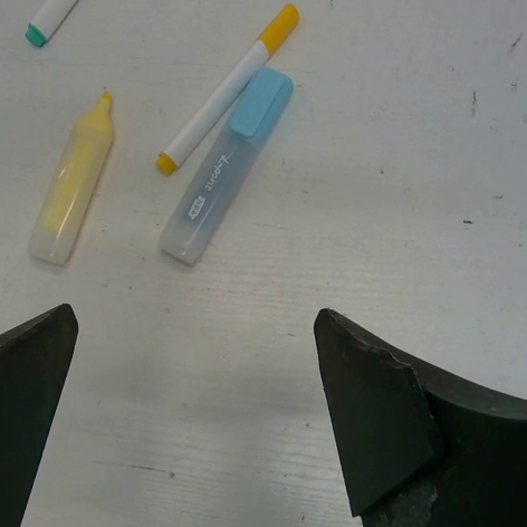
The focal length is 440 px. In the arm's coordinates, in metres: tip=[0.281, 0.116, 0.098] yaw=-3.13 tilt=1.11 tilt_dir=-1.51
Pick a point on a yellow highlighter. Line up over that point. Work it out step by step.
Yellow highlighter: at (75, 181)
Where the gripper would land: (217, 337)
Offset right in the image ≈ -0.077 m
Offset up in the image ≈ 0.085 m
Image right, in the arm's axes = (cos(yaw), sin(yaw)) = (cos(-3.13), sin(-3.13)) = (-1.000, -0.012)
Image up, in the arm's axes = (-sin(yaw), cos(yaw)) = (0.012, -1.000)
Move = offset right * image right + offset up * image up = -0.077 * (-1.000, -0.012) + 0.085 * (0.012, -1.000) = (0.078, -0.084) m
Goal = tip + move = (0.281, 0.116) + (0.078, -0.084) = (0.359, 0.032) m
Length of the move = sqrt(0.078^2 + (-0.084)^2) = 0.115 m
Lined up before moving (within 0.02 m)? 0.115 >= 0.02, so no
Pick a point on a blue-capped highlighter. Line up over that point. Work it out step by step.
Blue-capped highlighter: at (226, 166)
Where the gripper would land: (217, 337)
Offset right in the image ≈ 0.006 m
Offset up in the image ≈ 0.090 m
Image right, in the arm's axes = (cos(yaw), sin(yaw)) = (cos(-3.13), sin(-3.13)) = (-1.000, -0.012)
Image up, in the arm's axes = (-sin(yaw), cos(yaw)) = (0.012, -1.000)
Move = offset right * image right + offset up * image up = 0.006 * (-1.000, -0.012) + 0.090 * (0.012, -1.000) = (-0.005, -0.090) m
Goal = tip + move = (0.281, 0.116) + (-0.005, -0.090) = (0.276, 0.026) m
Length of the move = sqrt((-0.005)^2 + (-0.090)^2) = 0.090 m
Lined up before moving (within 0.02 m)? 0.090 >= 0.02, so no
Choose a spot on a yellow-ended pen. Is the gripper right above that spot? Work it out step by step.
Yellow-ended pen: at (226, 88)
Where the gripper would land: (217, 337)
Offset right in the image ≈ 0.006 m
Offset up in the image ≈ 0.141 m
Image right, in the arm's axes = (cos(yaw), sin(yaw)) = (cos(-3.13), sin(-3.13)) = (-1.000, -0.012)
Image up, in the arm's axes = (-sin(yaw), cos(yaw)) = (0.012, -1.000)
Move = offset right * image right + offset up * image up = 0.006 * (-1.000, -0.012) + 0.141 * (0.012, -1.000) = (-0.004, -0.141) m
Goal = tip + move = (0.281, 0.116) + (-0.004, -0.141) = (0.277, -0.025) m
Length of the move = sqrt((-0.004)^2 + (-0.141)^2) = 0.141 m
Lined up (within 0.02 m)? 0.141 >= 0.02, so no
